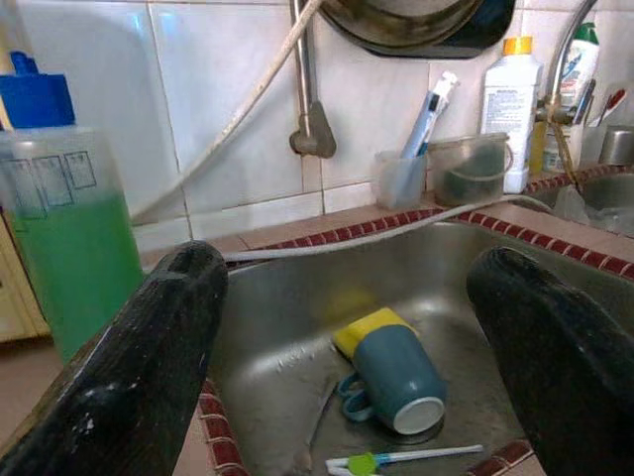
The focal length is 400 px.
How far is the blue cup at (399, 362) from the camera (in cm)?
43.6
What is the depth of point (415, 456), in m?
0.393
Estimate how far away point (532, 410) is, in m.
0.076
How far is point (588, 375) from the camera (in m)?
0.062
